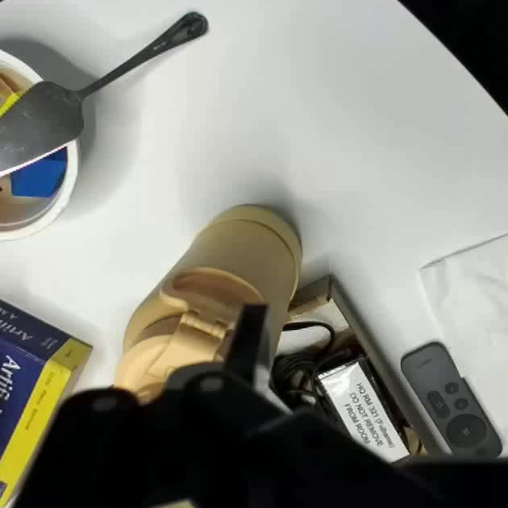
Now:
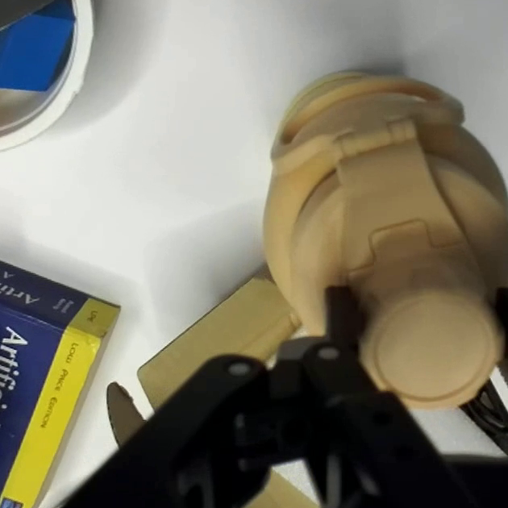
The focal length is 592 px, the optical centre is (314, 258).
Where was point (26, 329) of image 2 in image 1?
[20, 358]
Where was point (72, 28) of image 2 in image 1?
[66, 165]
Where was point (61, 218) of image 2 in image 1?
[56, 280]
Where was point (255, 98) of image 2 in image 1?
[197, 211]
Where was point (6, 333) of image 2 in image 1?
[6, 359]
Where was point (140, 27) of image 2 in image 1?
[120, 156]
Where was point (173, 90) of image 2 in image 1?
[140, 200]
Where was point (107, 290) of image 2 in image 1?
[84, 333]
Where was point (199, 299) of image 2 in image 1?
hidden
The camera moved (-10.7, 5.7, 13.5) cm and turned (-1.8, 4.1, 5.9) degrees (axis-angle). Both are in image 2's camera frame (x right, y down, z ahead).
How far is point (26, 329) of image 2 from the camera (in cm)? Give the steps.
In image 1: (20, 358)
Lens distortion: small
Without the rotation = (20, 358) rotated by (1.8, -4.1, -5.9) degrees = (-21, 375)
Shift in x = -21 - 26 = -47 px
Pixels from centre = -21 - 314 = -335 px
Depth = (focal length · move right - pixels from centre · move ahead) / shift = (592 · (-10.7) - (-335) · 13.5) / (-47) = (-6334.4 - (-4522.5)) / (-47) = -1811.9 / (-47) = 38.6 cm
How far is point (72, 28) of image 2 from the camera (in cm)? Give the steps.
In image 1: (66, 165)
Lens distortion: small
Without the rotation = (66, 165) rotated by (1.8, -4.1, -5.9) degrees = (4, 172)
Shift in y = 172 - 28 = 144 px
Pixels from centre = 172 - 258 = -86 px
Depth = (focal length · move down - pixels from centre · move ahead) / shift = (592 · 5.7 - (-86) · 13.5) / 144 = (3374.4 - (-1161)) / 144 = 4535.4 / 144 = 31.5 cm
